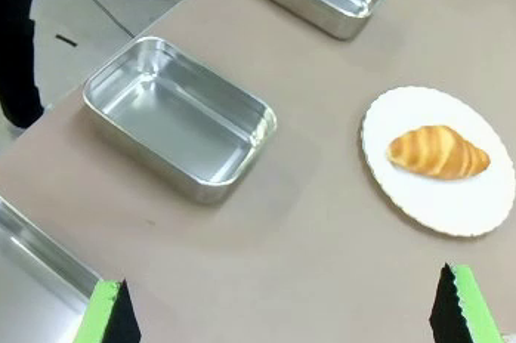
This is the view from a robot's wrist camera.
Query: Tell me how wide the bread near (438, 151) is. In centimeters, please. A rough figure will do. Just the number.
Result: 7
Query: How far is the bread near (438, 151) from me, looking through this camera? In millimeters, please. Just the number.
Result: 611
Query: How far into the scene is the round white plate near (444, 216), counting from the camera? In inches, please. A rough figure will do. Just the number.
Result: 23
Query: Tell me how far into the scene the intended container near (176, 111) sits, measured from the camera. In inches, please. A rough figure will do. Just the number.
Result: 23
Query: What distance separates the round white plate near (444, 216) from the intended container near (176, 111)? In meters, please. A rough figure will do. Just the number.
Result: 0.33
